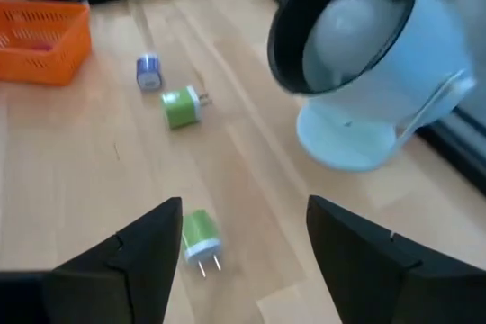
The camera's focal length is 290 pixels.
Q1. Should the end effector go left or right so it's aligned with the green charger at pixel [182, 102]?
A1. Left

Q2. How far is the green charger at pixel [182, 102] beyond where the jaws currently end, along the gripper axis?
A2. 0.22 meters

